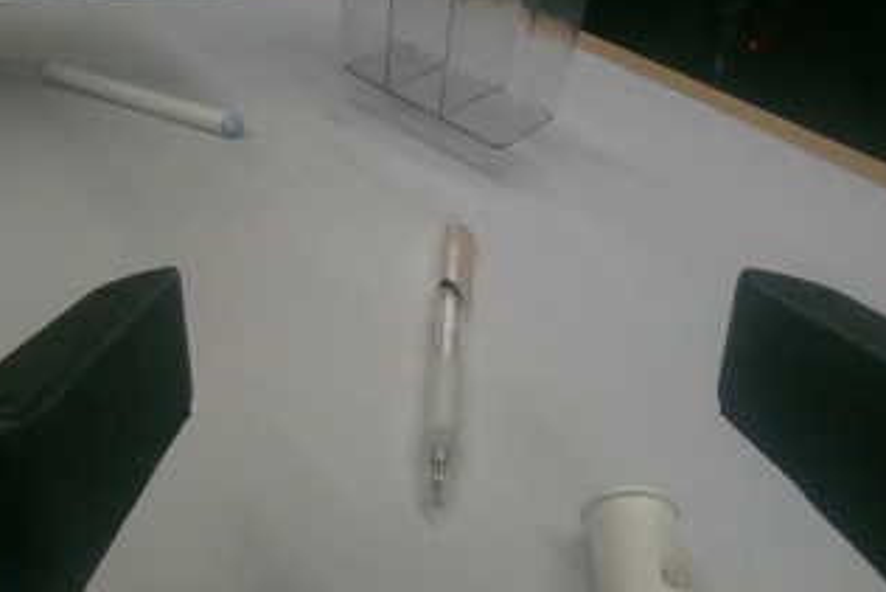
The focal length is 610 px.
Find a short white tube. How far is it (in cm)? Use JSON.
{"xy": [635, 540], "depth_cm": 15.5}
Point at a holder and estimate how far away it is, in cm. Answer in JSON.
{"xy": [469, 23], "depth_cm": 31.4}
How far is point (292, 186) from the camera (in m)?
0.316
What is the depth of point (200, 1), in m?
0.547
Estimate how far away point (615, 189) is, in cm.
34.6
